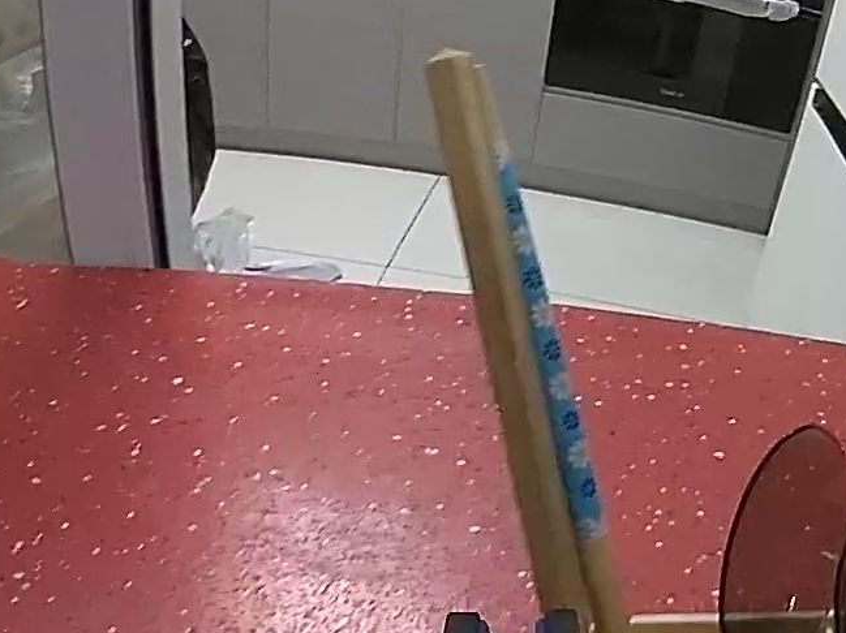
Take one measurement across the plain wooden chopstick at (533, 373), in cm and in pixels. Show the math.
True size ≈ 1.3 cm
Edge pixels: (490, 383), (568, 365)
Size in the image = √((568 - 490)² + (383 - 365)²) = 80 px
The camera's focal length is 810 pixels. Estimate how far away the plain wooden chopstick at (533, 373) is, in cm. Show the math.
Depth = focal length · true size / size in the image = 810 · 1.3 / 80 = 13.2 cm
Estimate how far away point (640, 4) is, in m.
1.57
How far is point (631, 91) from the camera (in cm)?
170.8
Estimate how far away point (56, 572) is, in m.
0.29
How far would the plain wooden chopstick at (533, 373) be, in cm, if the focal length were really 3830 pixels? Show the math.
Depth = focal length · true size / size in the image = 3830 · 1.3 / 80 = 62.2 cm
